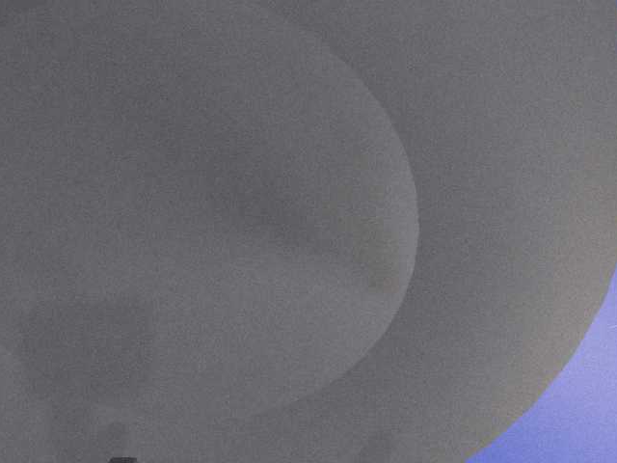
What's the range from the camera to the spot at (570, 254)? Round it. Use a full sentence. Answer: The estimated depth of the spot at (570, 254) from the camera is 15 cm.
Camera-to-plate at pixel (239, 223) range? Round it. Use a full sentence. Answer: Relative to the camera, the plate at pixel (239, 223) sits at a depth of 15 cm.
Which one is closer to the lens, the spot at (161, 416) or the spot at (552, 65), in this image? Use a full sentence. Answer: Of the two, the spot at (161, 416) and the spot at (552, 65), the one nearest the camera is the spot at (552, 65).
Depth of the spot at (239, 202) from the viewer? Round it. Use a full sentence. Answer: The range from the camera to the spot at (239, 202) is 15 cm.
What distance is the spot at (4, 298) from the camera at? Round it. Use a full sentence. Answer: The camera sees the spot at (4, 298) at a depth of 16 cm.
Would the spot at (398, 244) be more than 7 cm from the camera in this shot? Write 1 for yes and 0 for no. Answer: 1
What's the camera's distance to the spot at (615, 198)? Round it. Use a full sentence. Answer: In this image, the depth of the spot at (615, 198) is roughly 14 cm.
